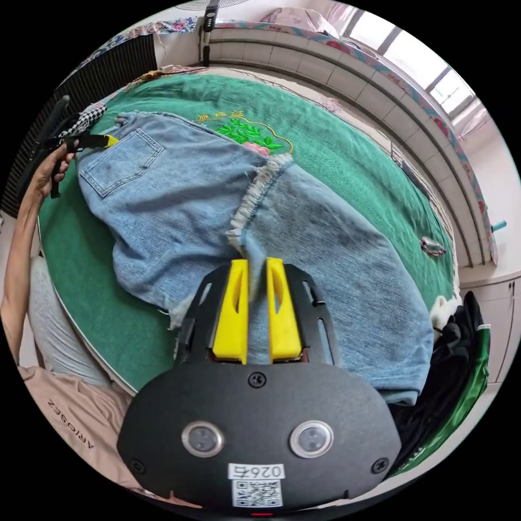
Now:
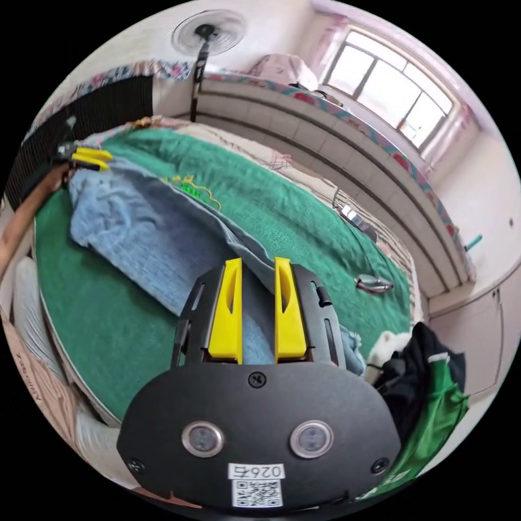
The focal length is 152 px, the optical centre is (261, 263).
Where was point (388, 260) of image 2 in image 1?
[440, 225]
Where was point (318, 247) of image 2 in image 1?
[393, 203]
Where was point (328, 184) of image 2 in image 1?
[382, 135]
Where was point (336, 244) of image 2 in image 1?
[406, 201]
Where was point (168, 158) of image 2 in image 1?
[199, 97]
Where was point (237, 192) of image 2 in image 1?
[304, 131]
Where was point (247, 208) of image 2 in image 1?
[321, 150]
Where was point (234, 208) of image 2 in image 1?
[307, 148]
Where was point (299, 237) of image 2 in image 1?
[376, 189]
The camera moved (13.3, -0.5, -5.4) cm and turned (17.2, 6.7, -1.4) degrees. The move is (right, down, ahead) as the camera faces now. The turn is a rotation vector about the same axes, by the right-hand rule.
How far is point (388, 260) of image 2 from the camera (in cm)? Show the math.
Same point in image 1: (440, 225)
Lens distortion: too large to triangulate
Depth by eye: about 44.1 cm
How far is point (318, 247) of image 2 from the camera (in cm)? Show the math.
Same point in image 1: (393, 203)
Lens distortion: too large to triangulate
Depth by eye: about 38.6 cm
